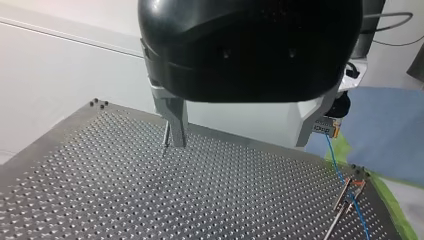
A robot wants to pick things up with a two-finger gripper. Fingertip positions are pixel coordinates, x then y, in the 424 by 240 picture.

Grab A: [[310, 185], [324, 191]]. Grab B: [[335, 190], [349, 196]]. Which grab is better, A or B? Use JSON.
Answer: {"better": "B", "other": "misses"}

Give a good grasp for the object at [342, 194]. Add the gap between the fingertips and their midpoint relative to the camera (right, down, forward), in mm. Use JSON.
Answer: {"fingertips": [[333, 188], [352, 199]], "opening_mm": 30, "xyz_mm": [202, 103, 486]}

